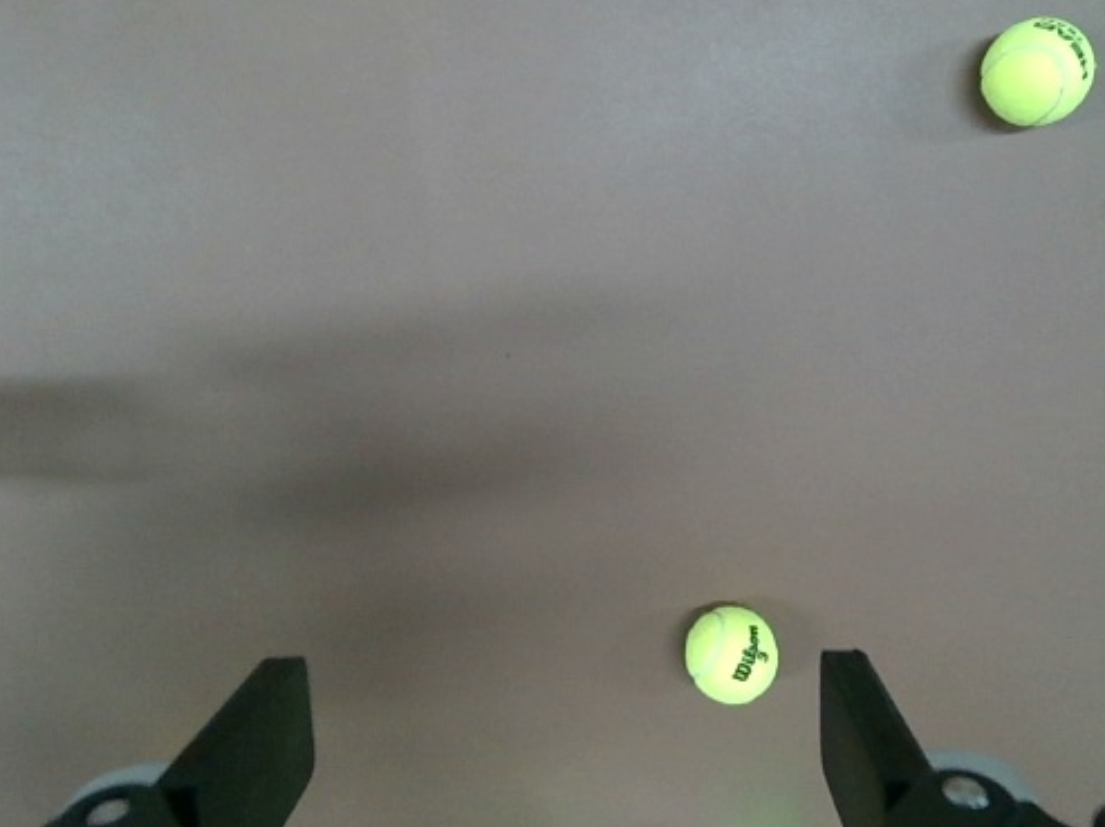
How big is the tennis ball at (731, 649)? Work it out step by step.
Actual size ≈ 6.8 cm
Opposite edges: (731, 606), (731, 704)
Apparent size = 704 − 606 = 98 px
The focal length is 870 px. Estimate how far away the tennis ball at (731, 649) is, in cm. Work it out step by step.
Distance = focal length × actual size / apparent size = 870 × 6.8 / 98 = 60.4 cm
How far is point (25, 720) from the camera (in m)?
0.702
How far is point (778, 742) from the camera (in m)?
0.699
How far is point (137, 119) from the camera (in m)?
0.602
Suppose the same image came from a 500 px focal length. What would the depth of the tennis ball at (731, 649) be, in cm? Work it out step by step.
Distance = focal length × actual size / apparent size = 500 × 6.8 / 98 = 34.7 cm
